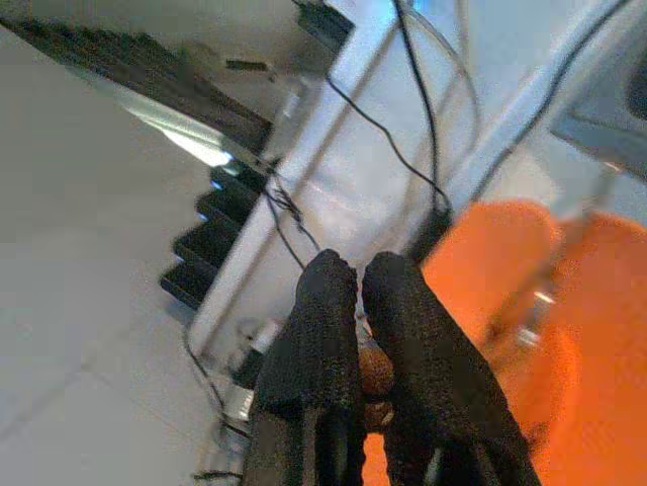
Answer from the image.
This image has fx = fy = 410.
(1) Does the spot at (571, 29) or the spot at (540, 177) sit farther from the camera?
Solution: spot at (571, 29)
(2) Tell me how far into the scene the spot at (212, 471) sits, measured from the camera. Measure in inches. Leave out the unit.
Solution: 23.7
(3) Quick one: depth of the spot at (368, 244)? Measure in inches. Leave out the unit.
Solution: 23.0
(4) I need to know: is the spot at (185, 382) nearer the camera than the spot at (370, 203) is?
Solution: no
